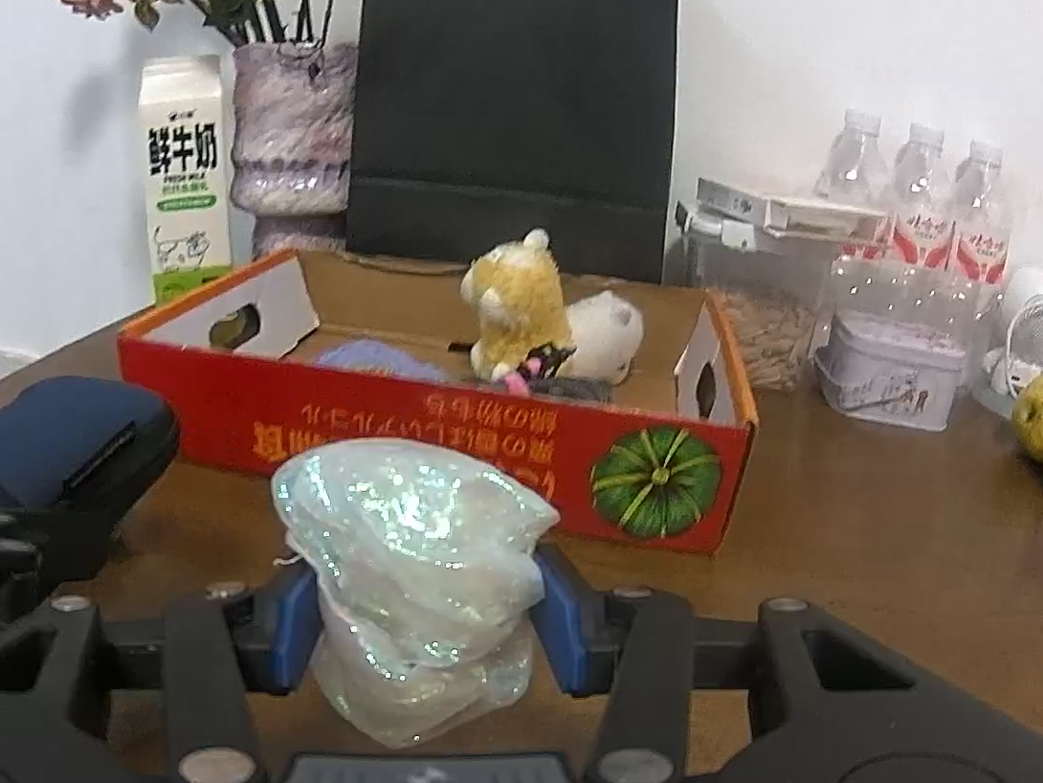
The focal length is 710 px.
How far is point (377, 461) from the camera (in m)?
0.132
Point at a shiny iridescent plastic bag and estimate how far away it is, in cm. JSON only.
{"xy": [418, 545], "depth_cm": 12.0}
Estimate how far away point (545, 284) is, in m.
0.420
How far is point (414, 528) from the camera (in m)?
0.122
